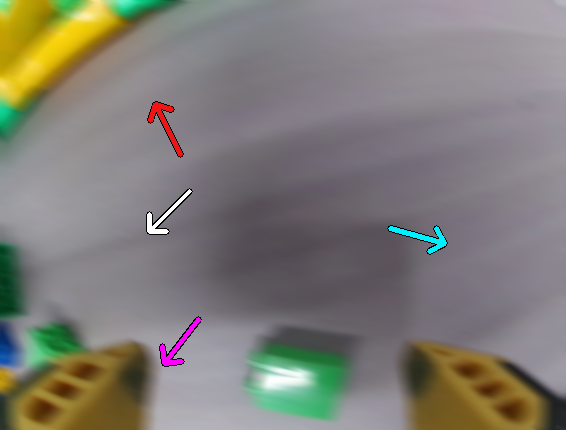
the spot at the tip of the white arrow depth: 14.4 cm
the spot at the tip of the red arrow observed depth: 14.7 cm
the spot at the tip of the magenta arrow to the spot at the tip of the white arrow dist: 7.4 cm
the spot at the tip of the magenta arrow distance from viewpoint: 14.0 cm
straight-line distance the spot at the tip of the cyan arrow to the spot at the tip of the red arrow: 16.7 cm
